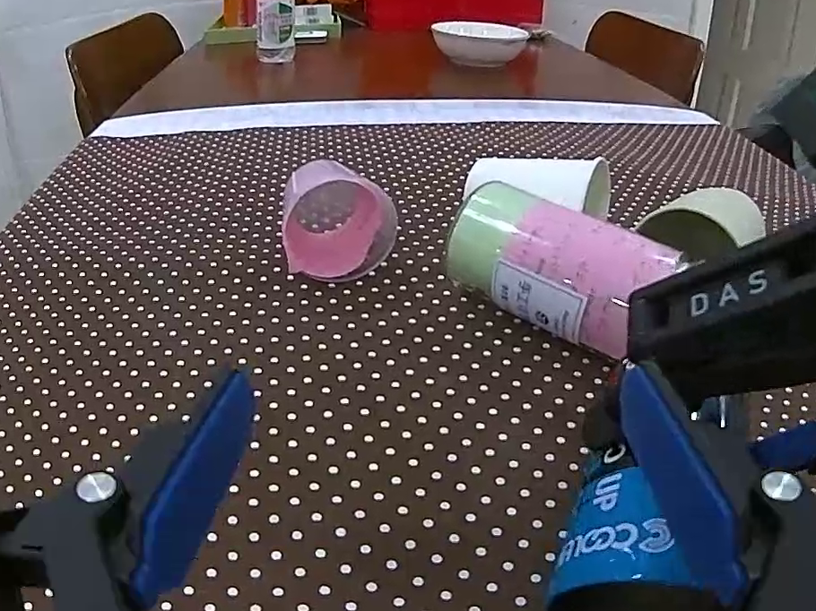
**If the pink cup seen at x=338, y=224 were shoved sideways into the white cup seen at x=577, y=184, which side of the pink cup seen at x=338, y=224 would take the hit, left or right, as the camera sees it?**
Right

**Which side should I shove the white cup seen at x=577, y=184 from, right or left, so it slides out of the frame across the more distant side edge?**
Right

